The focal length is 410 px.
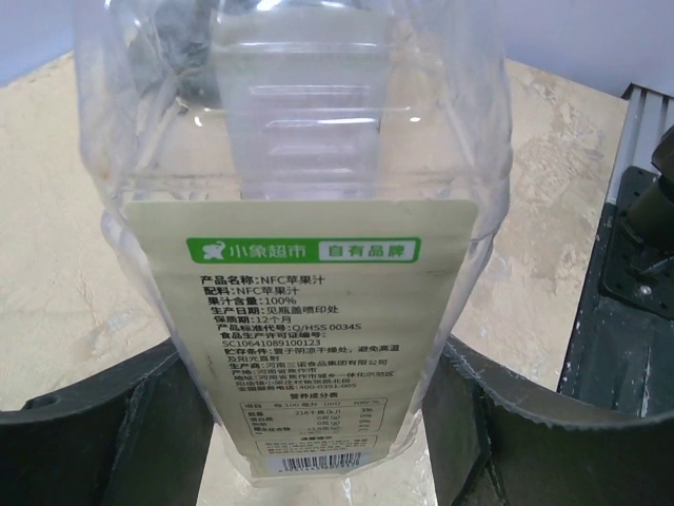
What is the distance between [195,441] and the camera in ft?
0.369

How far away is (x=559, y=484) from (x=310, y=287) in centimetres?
5.0

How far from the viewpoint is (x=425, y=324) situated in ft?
0.292

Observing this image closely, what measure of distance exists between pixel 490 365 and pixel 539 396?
0.062ft

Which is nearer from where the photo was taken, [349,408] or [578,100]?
[349,408]

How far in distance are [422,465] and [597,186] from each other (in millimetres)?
382

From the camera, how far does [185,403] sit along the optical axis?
105 millimetres

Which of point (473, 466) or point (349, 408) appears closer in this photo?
point (473, 466)

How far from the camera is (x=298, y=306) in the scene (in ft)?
0.269

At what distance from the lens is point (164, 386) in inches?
3.62

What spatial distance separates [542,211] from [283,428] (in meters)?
0.417

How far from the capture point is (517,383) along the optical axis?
8.7 cm

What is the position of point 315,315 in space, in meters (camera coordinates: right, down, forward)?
(-0.006, 0.012, 0.084)

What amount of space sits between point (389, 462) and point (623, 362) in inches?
8.69

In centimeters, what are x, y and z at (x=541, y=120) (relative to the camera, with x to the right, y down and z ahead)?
(26.3, -18.0, 54.1)

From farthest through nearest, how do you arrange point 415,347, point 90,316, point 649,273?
point 649,273
point 90,316
point 415,347

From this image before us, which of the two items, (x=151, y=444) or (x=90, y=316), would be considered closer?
(x=151, y=444)

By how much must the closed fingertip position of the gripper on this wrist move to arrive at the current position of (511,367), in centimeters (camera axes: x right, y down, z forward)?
(14.9, 6.9, 19.6)

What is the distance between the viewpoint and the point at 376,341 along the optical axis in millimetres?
92

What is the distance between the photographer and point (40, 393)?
0.305 m

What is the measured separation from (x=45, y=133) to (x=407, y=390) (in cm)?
53.3

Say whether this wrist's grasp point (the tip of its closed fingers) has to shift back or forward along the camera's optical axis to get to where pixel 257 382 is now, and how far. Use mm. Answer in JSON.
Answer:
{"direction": "back", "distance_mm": 48}

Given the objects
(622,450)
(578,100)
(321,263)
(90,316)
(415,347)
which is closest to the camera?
(622,450)

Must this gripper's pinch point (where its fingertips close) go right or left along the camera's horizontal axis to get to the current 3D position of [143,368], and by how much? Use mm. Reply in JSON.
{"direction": "left", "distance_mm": 37}

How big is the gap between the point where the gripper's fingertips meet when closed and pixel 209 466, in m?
0.204

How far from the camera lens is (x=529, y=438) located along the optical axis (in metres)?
0.061

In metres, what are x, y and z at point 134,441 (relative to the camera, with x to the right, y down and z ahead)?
(-0.041, 0.036, 0.079)
